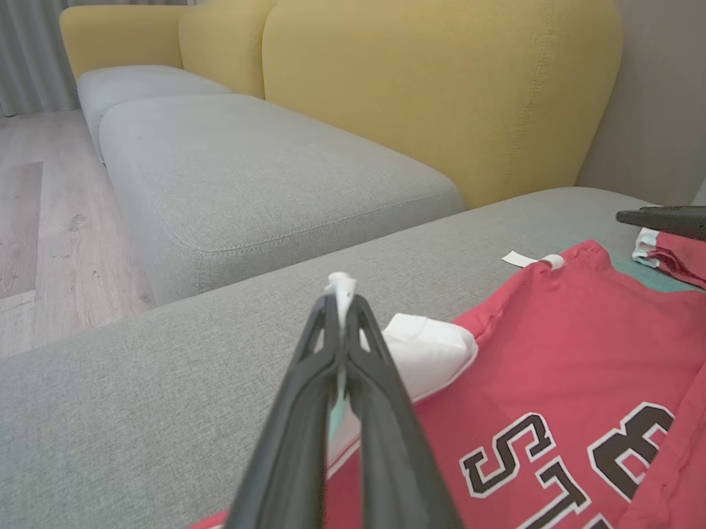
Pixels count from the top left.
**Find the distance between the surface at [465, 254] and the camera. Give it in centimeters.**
approximately 39.1 centimeters

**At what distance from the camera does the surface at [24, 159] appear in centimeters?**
approximately 167.9 centimeters

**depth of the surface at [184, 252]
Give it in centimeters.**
approximately 47.3 centimeters

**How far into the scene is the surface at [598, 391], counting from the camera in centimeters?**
approximately 23.4 centimeters

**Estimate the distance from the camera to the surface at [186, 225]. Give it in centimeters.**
approximately 50.0 centimeters

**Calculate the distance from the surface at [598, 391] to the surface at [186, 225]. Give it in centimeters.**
approximately 49.9 centimeters

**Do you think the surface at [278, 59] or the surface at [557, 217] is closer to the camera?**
the surface at [557, 217]

